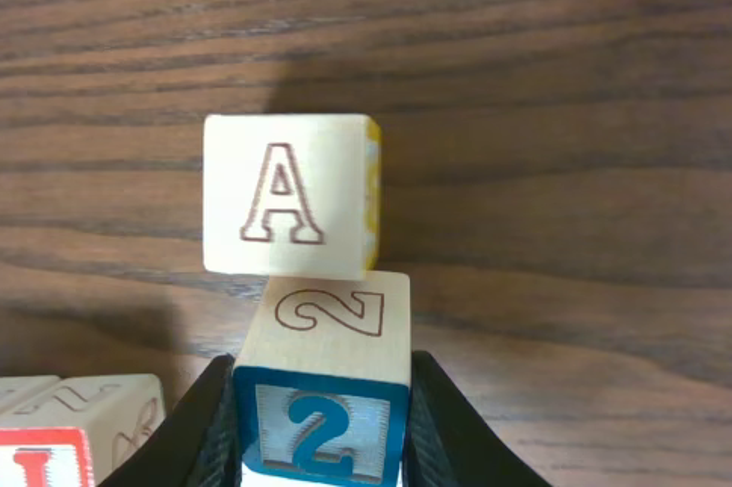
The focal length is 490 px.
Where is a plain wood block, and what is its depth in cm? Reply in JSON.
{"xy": [292, 164], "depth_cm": 8.7}
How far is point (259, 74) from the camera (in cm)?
11.9
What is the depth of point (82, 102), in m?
0.130
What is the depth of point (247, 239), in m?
0.090
